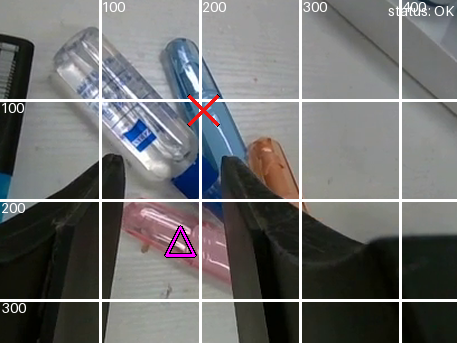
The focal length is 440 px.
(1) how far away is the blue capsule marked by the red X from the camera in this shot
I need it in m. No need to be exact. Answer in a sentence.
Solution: I'd say 0.26 meters.
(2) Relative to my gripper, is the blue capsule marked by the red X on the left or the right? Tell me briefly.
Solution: From what I can see, right.
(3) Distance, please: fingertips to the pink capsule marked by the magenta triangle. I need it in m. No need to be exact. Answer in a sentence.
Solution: It measures 0.10 meters.
